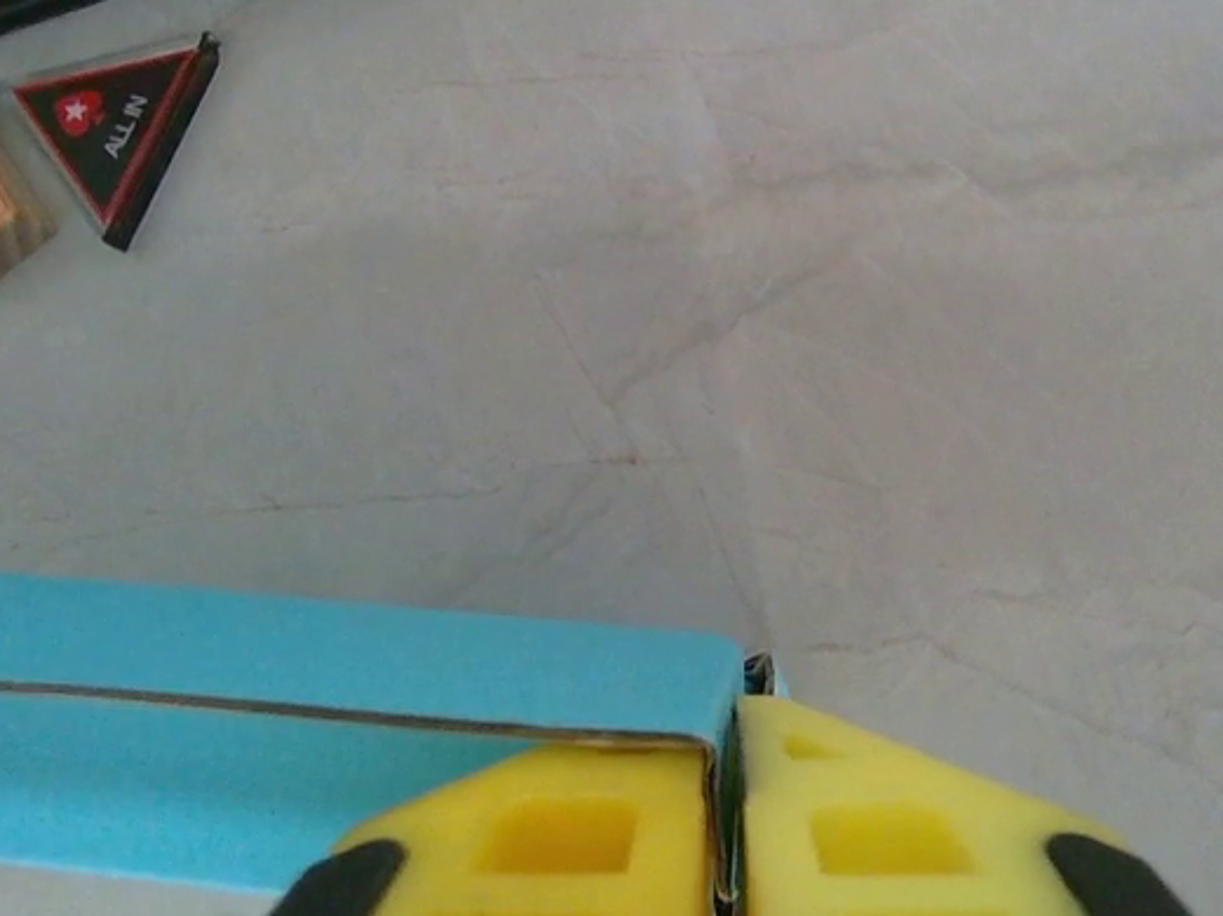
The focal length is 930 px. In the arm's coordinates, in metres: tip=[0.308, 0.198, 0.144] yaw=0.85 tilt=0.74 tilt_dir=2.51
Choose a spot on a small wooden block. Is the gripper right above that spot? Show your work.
Small wooden block: at (8, 226)
Going straight down, the gripper lands at: (768, 695)
Offset right in the picture: about -0.211 m
Offset up in the picture: about 0.128 m
Picture right, in the arm's axes = (cos(yaw), sin(yaw)) = (cos(0.85), sin(0.85)) = (0.660, 0.751)
Picture up, in the arm's axes = (-sin(yaw), cos(yaw)) = (-0.751, 0.660)
Move = offset right * picture right + offset up * picture up = -0.211 * (0.660, 0.751) + 0.128 * (-0.751, 0.660) = (-0.235, -0.074) m
Target = tip + move = (0.308, 0.198) + (-0.235, -0.074) = (0.073, 0.124) m
Distance to move = sqrt((-0.235)^2 + (-0.074)^2) = 0.246 m
Lined up (within 0.02 m)? 0.246 >= 0.02, so no
